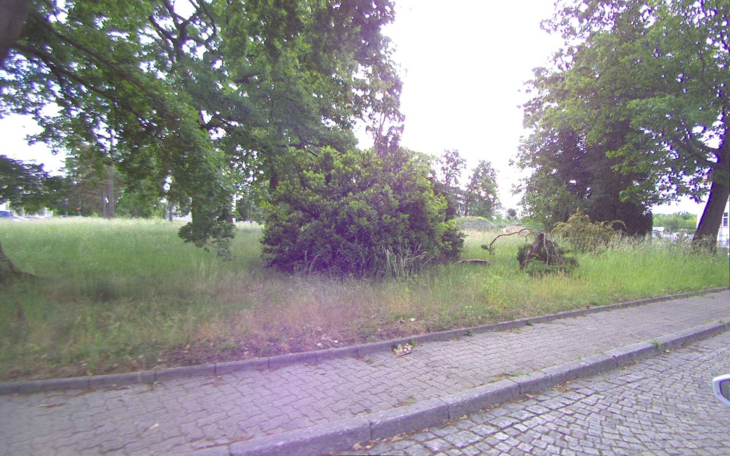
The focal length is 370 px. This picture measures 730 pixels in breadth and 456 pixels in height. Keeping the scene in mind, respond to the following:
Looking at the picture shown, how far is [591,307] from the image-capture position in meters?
6.73

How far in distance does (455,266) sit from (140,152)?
8452 millimetres

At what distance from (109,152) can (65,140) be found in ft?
3.49

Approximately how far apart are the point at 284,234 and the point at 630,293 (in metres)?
8.49

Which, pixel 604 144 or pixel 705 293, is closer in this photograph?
pixel 705 293

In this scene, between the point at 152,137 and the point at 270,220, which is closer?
the point at 152,137

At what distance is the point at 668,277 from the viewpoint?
906 cm

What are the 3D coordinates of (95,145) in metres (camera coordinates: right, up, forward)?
(-6.07, 1.82, 8.34)

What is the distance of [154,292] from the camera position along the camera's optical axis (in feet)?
22.6

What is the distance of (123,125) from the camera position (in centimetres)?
771

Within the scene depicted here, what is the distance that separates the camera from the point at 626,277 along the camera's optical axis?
28.9 feet

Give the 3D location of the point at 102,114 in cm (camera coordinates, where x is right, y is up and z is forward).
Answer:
(-552, 233, 779)

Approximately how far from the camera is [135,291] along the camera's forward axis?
254 inches

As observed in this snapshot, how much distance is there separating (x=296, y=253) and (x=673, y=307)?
346 inches

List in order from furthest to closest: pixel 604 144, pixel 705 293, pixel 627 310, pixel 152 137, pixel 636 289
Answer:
pixel 604 144, pixel 705 293, pixel 636 289, pixel 152 137, pixel 627 310

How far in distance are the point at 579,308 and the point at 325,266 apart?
5729 millimetres

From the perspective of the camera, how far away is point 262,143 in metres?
12.5

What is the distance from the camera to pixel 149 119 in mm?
7152

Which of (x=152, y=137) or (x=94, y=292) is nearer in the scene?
(x=94, y=292)

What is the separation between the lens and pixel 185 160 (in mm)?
7497

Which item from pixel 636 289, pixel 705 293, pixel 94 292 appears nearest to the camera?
pixel 94 292

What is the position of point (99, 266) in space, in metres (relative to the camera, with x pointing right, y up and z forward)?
(-6.20, -0.80, 8.67)

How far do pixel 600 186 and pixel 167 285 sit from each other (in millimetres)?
22808
